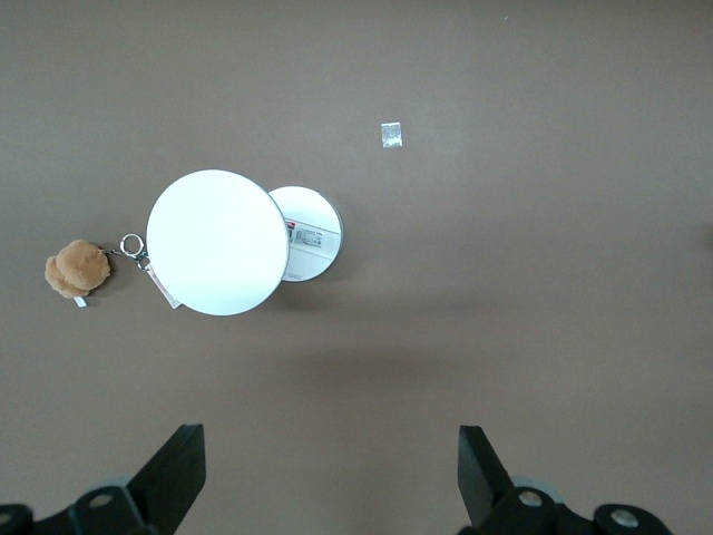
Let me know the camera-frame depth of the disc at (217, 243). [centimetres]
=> 34.3
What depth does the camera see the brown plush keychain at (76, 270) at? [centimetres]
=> 53.8
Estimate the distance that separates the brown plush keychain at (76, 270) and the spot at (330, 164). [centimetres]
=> 34.6
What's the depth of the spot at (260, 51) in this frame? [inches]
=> 20.9
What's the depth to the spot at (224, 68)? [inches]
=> 21.1
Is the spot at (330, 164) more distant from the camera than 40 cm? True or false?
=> True
